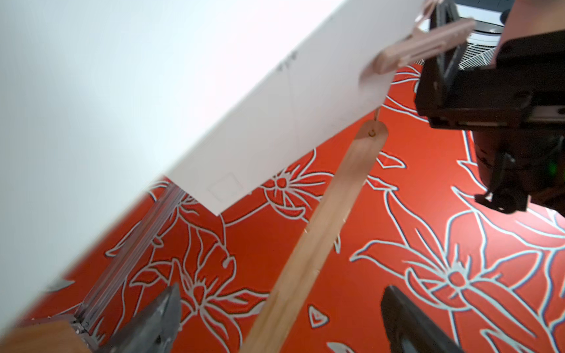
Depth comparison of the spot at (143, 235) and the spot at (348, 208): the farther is the spot at (143, 235).
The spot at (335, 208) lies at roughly 198mm from the camera.
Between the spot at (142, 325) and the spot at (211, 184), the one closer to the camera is the spot at (142, 325).
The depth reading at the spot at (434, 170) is 514mm.
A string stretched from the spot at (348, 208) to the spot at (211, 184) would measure 128mm.
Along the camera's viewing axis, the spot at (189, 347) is 467mm out.
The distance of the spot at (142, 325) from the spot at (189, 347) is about 511mm.
